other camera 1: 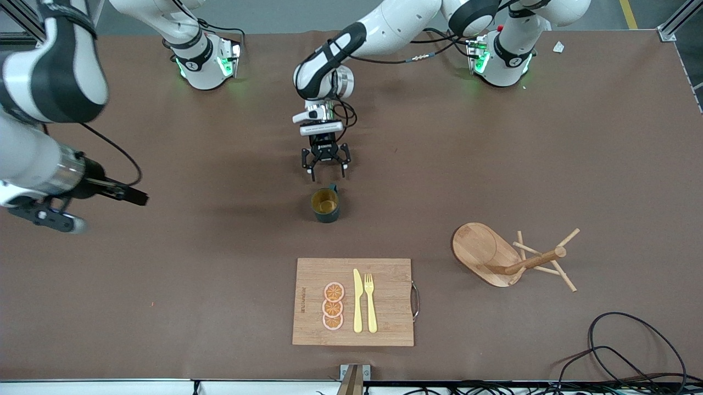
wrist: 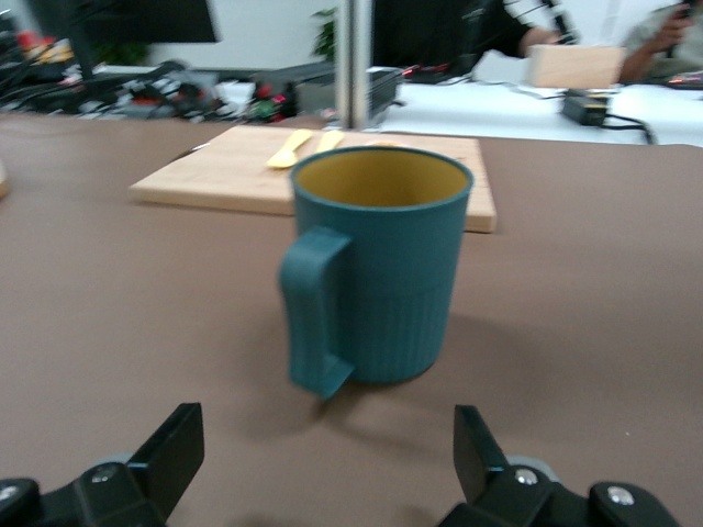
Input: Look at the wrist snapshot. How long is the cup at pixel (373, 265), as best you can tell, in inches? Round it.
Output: 5 inches.
